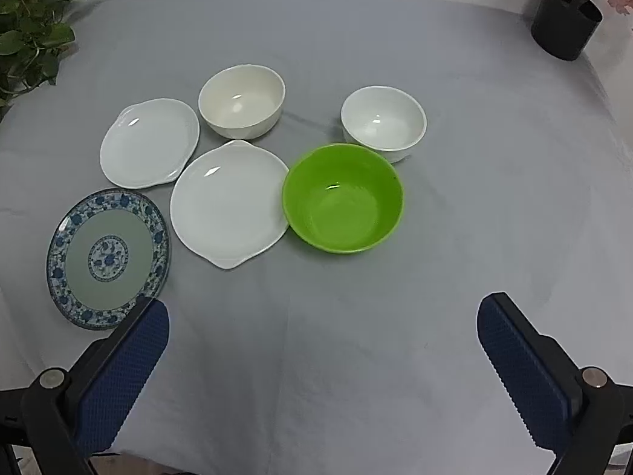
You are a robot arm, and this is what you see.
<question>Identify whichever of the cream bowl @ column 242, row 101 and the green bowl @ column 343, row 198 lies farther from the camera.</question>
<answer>the cream bowl</answer>
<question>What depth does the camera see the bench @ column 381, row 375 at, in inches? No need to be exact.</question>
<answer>Looks like 13 in.</answer>
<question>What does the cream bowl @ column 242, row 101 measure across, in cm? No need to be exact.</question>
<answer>Around 12 cm across.</answer>
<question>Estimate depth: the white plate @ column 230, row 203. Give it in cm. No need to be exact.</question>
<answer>Estimated at 43 cm.</answer>
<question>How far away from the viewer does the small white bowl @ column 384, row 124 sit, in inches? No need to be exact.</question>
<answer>Roughly 19 in.</answer>
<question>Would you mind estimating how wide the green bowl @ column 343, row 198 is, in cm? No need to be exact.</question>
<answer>I'd say 13 cm.</answer>
